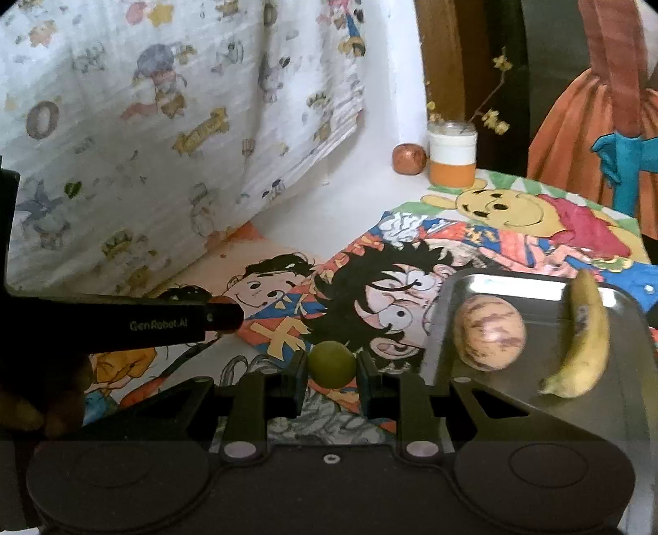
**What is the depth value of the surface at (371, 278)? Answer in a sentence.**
It's about 307 millimetres away.

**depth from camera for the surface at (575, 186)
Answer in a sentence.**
It's roughly 552 millimetres from the lens.

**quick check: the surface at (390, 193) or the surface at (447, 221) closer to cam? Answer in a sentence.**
The surface at (447, 221) sits closer.

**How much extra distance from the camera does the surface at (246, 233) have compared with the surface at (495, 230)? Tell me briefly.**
Around 76 millimetres deeper.

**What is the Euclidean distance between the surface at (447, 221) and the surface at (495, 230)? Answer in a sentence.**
That's roughly 62 millimetres.

